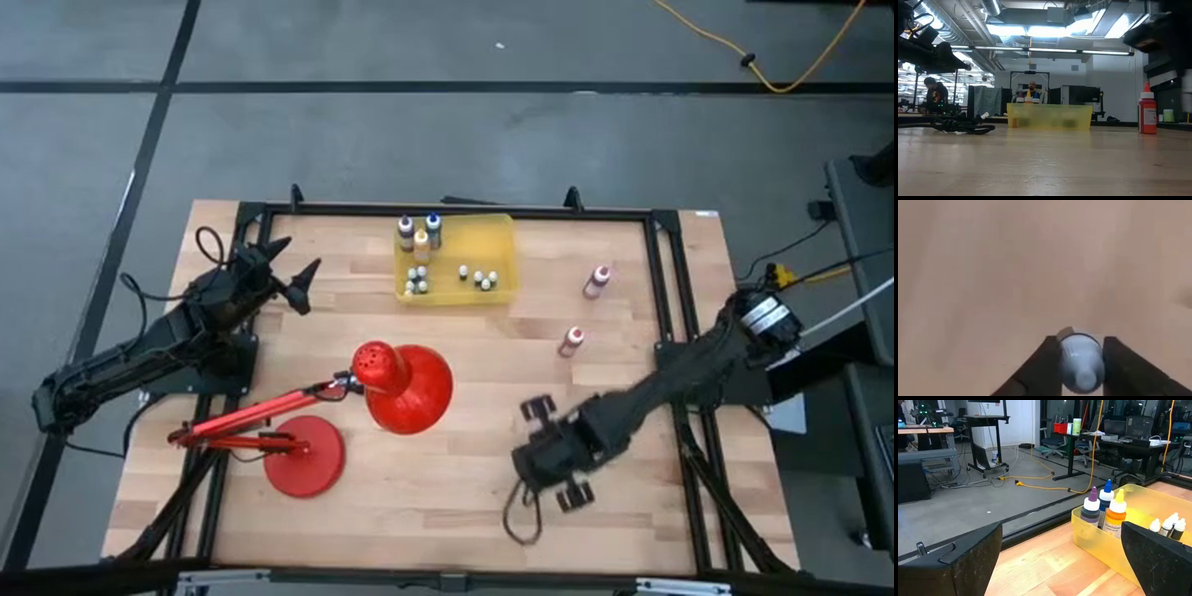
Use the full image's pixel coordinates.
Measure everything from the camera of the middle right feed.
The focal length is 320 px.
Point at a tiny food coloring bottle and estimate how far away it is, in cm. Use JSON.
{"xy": [1081, 363], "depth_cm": 9.5}
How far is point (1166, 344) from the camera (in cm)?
17.8
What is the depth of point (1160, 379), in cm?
7.6
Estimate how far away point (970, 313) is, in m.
0.172
